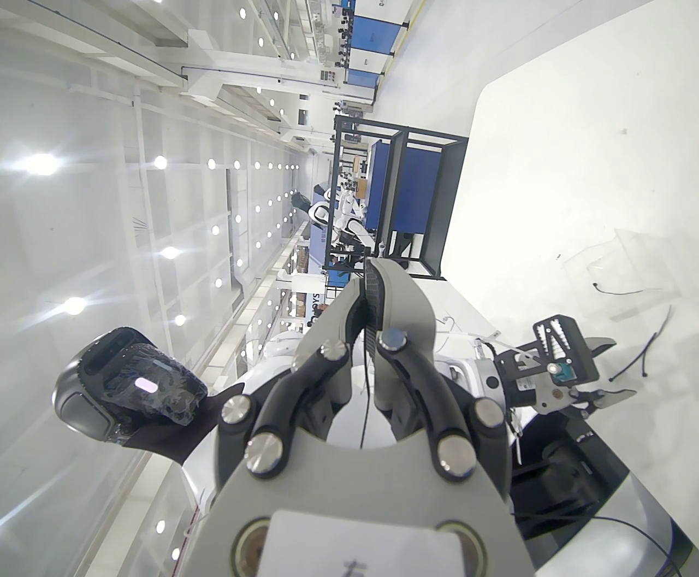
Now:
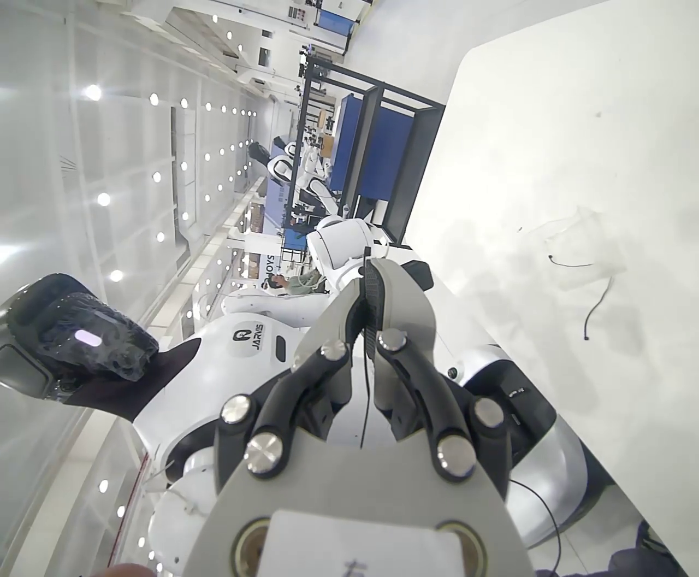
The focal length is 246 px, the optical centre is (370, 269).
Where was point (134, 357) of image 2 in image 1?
[185, 402]
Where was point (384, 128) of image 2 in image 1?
[413, 166]
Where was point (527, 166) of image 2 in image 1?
[557, 188]
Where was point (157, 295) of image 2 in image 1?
[217, 335]
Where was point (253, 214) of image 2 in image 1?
[299, 256]
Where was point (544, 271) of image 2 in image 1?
[590, 301]
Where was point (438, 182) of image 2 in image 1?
[466, 212]
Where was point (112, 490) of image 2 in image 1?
[168, 532]
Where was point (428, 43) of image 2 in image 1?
[447, 85]
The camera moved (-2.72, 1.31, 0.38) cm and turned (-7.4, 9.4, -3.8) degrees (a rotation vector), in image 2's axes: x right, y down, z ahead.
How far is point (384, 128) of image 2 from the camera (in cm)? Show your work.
Same point in image 1: (413, 166)
Lens distortion: small
With the camera's turn undone = (413, 166) rotated by (7.4, -9.4, 3.8) degrees = (382, 131)
Disparity in y = 131 - 128 = 3 px, too small to triangulate
Depth ~ 164.1 cm
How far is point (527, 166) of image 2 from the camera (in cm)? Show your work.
Same point in image 1: (557, 188)
Lens distortion: small
With the camera's turn undone = (557, 188) rotated by (7.4, -9.4, 3.8) degrees = (512, 173)
Disparity in x = 512 - 527 = -15 px
Pixels from centre = 512 - 370 = 142 px
Depth = (focal length * move right - pixels from centre * move ahead) / disparity = (246 * (-2.72) - 142 * 0.38) / (-15) = (-669.12 - 53.96) / (-15) = -723.08 / (-15) = 48.2 cm
